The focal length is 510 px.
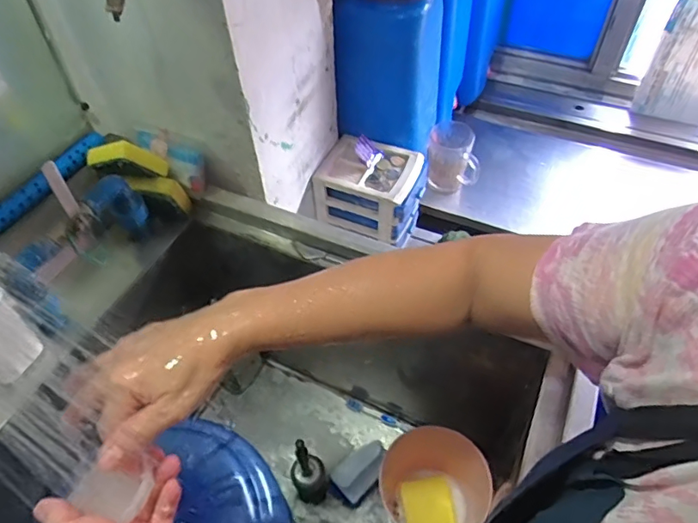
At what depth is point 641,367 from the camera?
29.1 centimetres

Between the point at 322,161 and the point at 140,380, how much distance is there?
59.6 centimetres

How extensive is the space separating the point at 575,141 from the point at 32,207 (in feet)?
3.615

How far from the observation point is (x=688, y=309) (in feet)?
0.824

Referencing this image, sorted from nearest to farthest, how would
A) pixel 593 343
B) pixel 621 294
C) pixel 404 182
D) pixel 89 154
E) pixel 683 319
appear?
pixel 683 319
pixel 621 294
pixel 593 343
pixel 89 154
pixel 404 182

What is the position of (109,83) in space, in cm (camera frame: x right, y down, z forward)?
(-32.7, -24.4, 68.3)

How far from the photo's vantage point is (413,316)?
40.6cm

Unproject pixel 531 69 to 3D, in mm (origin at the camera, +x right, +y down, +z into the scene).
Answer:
(485, -509, 1327)

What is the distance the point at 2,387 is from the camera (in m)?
0.562

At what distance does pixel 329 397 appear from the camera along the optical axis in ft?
3.158

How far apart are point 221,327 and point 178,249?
41.3cm

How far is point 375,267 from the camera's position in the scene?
41.1 cm

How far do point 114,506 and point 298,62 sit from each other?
575 millimetres

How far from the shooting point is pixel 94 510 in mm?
375

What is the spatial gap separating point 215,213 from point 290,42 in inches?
10.21

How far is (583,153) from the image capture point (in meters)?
1.151

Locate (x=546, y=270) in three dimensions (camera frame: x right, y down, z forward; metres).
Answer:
(0.131, 0.005, 0.338)

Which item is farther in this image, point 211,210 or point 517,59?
point 517,59

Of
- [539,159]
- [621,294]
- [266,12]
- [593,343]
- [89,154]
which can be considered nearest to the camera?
[621,294]

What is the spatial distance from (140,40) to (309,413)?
2.210 feet

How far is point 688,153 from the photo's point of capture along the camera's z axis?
1.198m

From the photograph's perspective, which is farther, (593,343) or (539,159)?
(539,159)

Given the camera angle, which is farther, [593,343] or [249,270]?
[249,270]
